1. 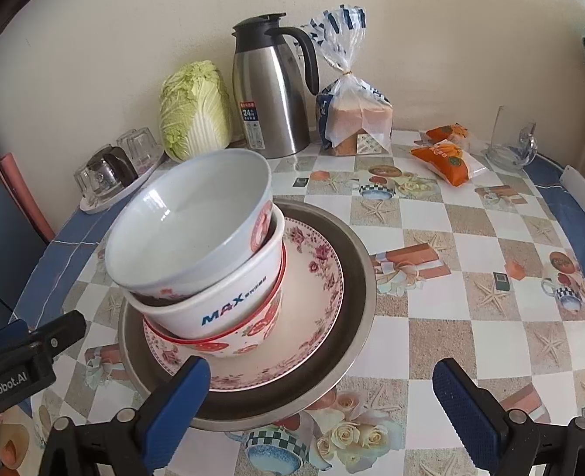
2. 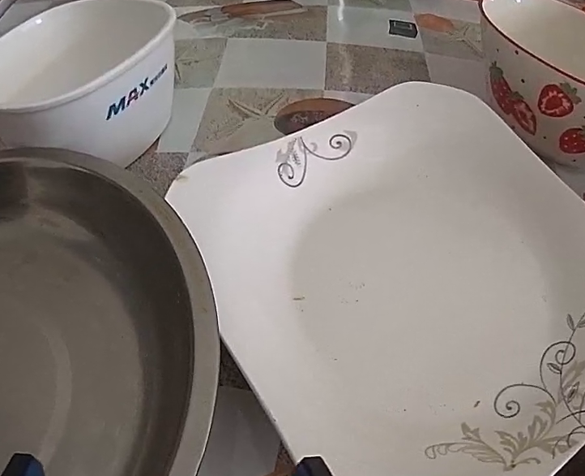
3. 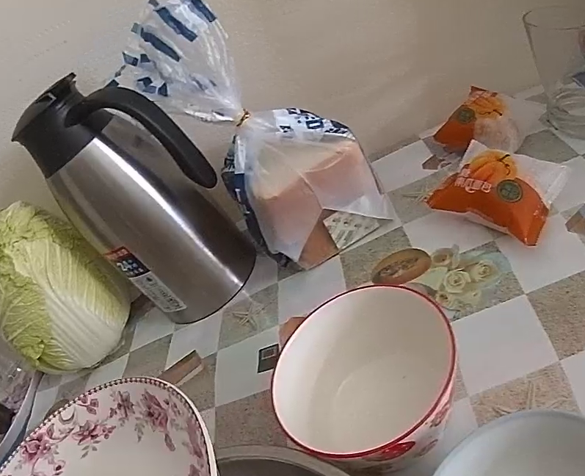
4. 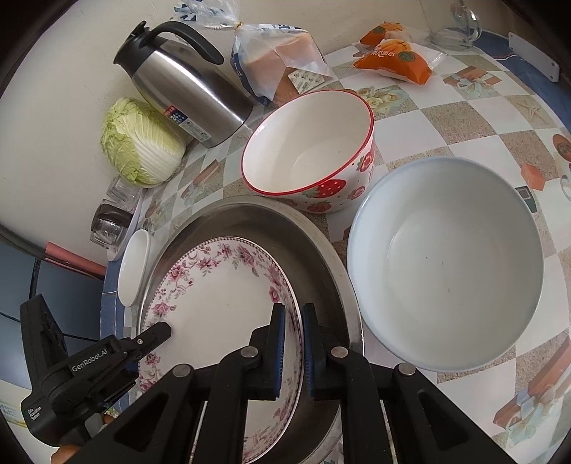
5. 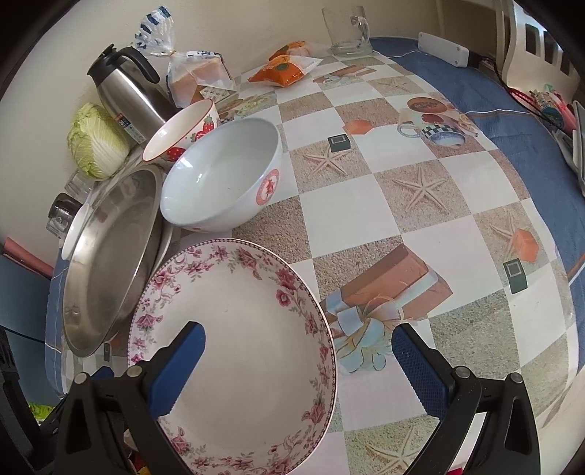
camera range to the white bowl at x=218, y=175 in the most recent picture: 20.0 cm
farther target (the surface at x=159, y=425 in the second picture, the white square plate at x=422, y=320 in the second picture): The white square plate at x=422, y=320 in the second picture
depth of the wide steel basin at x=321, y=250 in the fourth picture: 11.6 cm
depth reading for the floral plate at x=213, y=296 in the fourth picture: 17.9 cm
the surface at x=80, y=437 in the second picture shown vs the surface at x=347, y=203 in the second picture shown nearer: The surface at x=80, y=437 in the second picture shown
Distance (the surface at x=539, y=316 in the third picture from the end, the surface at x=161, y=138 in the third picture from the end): 31.2 cm
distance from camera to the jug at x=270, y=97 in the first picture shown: 41.5 cm
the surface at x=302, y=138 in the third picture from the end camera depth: 38.0 cm
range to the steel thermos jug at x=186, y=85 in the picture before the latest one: 23.5 cm
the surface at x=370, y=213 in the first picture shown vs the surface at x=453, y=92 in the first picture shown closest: The surface at x=370, y=213 in the first picture shown
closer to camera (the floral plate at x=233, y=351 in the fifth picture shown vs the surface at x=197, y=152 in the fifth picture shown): The floral plate at x=233, y=351 in the fifth picture shown
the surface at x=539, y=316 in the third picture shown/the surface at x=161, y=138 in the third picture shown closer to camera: The surface at x=539, y=316 in the third picture shown
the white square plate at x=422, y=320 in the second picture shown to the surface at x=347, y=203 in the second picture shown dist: 6.2 cm
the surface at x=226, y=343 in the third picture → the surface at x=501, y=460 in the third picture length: 27.8 cm
